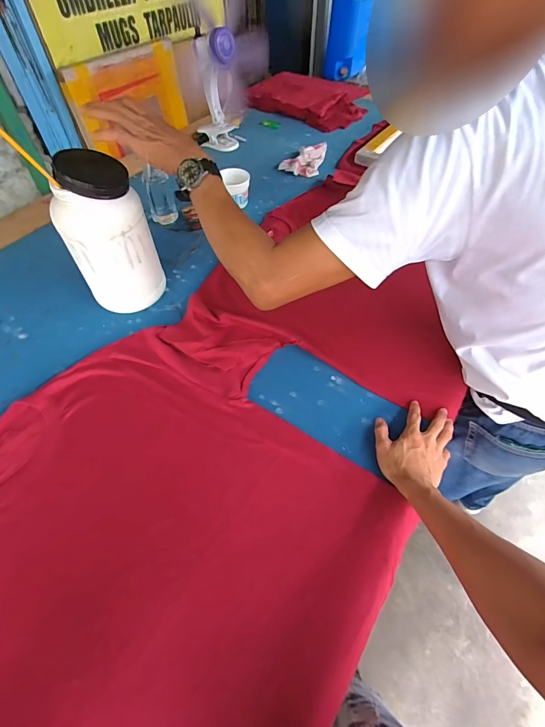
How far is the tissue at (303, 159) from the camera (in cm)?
111.0
